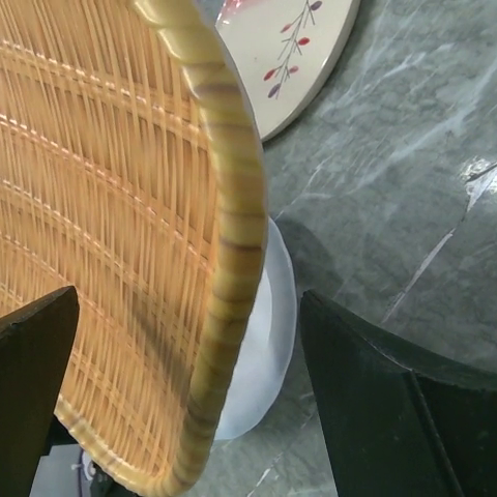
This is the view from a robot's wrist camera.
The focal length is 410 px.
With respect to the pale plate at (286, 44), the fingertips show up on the left side of the frame.
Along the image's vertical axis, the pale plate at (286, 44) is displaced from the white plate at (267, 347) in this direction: up.
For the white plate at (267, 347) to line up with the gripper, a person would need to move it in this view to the left.
